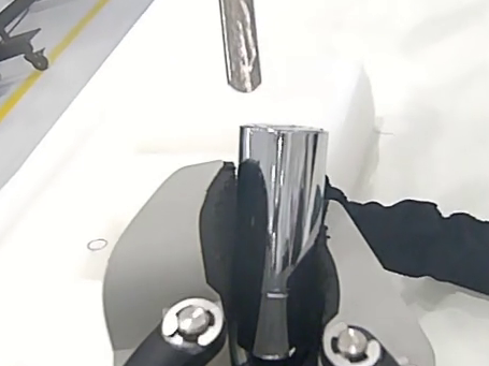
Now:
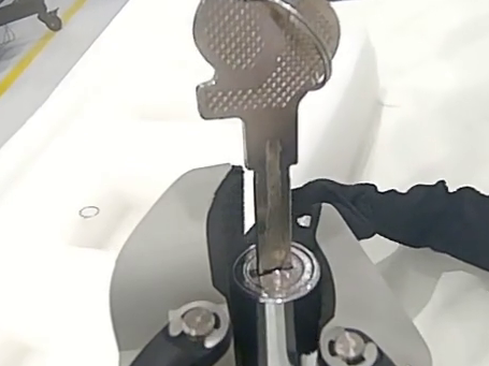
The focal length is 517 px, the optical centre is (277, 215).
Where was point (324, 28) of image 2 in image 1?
moved
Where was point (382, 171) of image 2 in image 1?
[380, 194]
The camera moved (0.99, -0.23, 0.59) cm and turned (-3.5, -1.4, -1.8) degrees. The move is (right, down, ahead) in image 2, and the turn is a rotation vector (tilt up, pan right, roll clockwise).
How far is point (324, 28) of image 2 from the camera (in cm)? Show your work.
Match in image 1: it moved, so can't triangulate
Depth ≈ 8.6 cm
